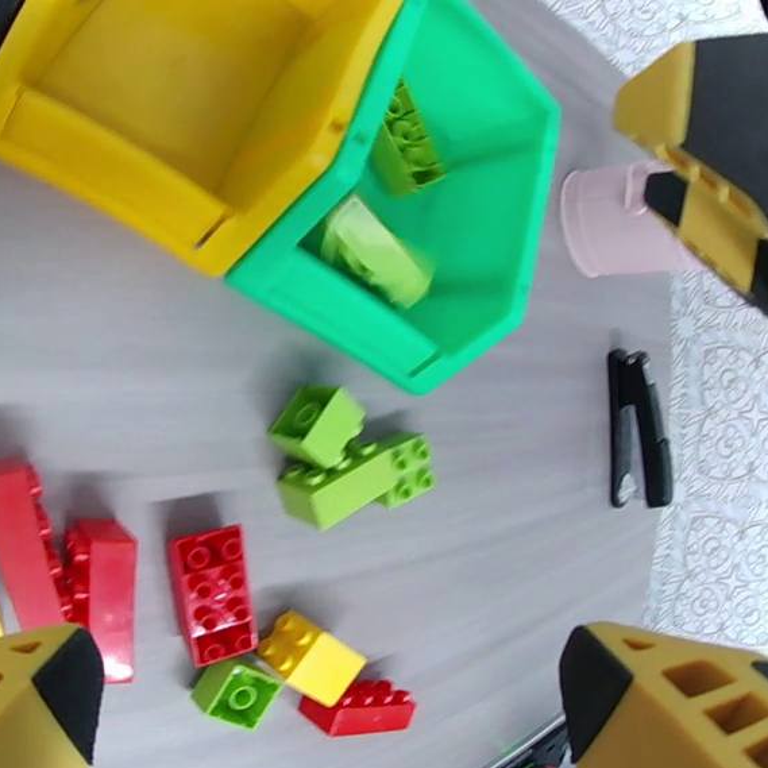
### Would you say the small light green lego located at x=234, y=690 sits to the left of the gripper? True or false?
True.

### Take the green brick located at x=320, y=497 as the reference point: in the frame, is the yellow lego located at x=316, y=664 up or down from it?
down

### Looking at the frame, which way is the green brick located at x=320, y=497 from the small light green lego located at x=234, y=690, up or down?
up

